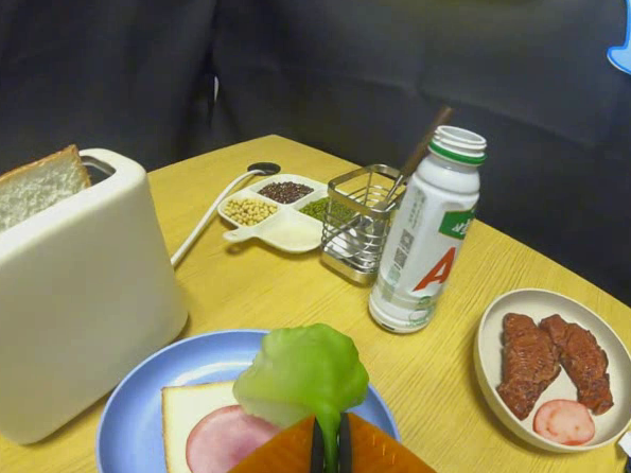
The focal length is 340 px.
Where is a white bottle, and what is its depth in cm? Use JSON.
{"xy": [427, 232], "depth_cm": 24.0}
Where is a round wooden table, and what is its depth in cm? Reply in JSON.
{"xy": [450, 386], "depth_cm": 26.1}
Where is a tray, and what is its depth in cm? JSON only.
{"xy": [557, 365], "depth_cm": 25.5}
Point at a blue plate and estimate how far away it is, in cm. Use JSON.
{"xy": [135, 418], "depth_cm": 18.5}
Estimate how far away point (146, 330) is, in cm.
22.6
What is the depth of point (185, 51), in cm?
56.8
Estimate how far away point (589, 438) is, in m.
0.190
